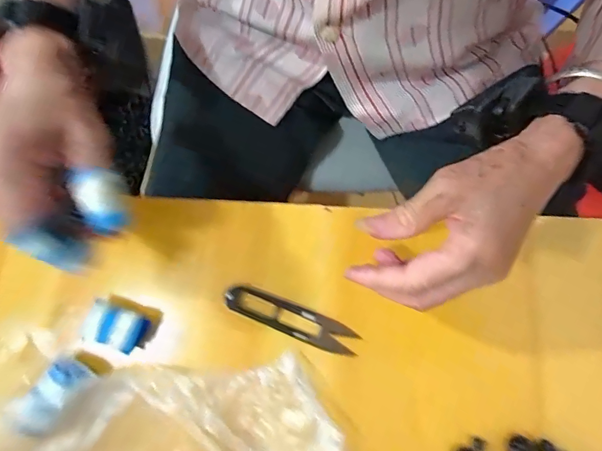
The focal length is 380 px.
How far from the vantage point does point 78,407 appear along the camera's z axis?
0.28 metres

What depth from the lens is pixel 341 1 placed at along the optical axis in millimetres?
249

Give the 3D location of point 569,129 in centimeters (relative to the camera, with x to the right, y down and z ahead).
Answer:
(15.5, -5.5, 20.2)

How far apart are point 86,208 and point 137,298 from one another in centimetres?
10.1

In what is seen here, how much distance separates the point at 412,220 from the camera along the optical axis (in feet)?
0.73

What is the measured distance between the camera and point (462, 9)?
267 mm

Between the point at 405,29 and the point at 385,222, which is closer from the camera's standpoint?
the point at 385,222

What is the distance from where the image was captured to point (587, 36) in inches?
9.04

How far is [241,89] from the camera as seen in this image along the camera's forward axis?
345mm

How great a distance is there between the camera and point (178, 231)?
1.012 feet

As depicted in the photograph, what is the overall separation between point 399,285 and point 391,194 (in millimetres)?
219

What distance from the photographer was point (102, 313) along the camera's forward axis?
279 millimetres

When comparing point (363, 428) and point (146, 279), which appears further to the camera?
point (146, 279)

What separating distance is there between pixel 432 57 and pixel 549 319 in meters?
0.23

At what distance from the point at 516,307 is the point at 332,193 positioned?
21.8cm

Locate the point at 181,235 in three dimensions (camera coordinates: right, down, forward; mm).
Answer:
(-92, 6, 308)

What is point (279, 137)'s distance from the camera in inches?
16.52

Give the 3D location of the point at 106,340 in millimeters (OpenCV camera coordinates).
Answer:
(-131, 76, 279)

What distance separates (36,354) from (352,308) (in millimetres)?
219

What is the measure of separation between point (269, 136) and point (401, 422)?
296 mm

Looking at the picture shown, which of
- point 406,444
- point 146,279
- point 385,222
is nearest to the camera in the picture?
point 385,222

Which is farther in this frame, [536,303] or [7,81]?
[536,303]

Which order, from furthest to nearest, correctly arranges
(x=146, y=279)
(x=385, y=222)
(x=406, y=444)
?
1. (x=146, y=279)
2. (x=406, y=444)
3. (x=385, y=222)
